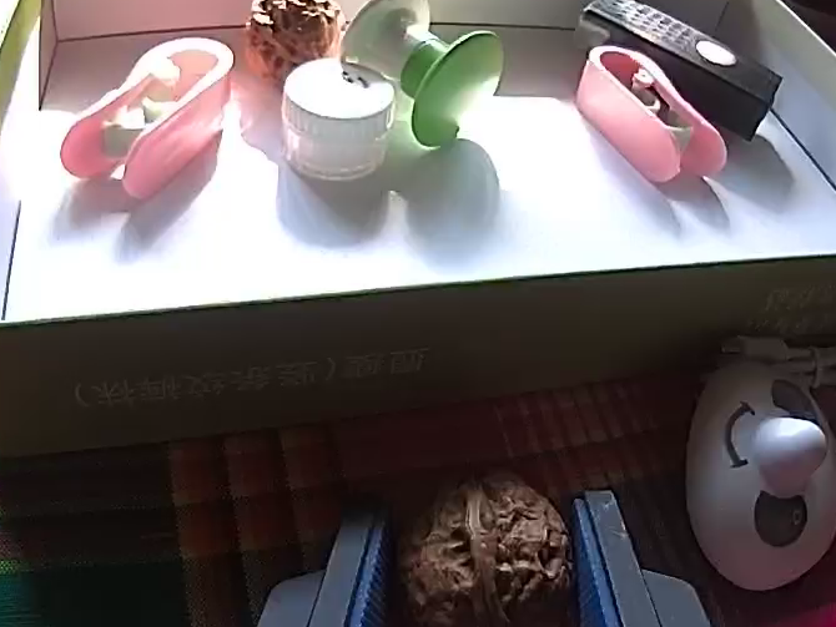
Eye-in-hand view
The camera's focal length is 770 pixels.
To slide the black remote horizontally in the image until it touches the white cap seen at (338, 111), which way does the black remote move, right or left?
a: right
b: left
b
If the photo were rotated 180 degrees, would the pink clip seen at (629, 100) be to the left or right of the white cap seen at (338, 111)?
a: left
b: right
a
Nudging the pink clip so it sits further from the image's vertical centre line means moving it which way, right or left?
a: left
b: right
b
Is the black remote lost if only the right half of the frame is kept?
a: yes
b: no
b
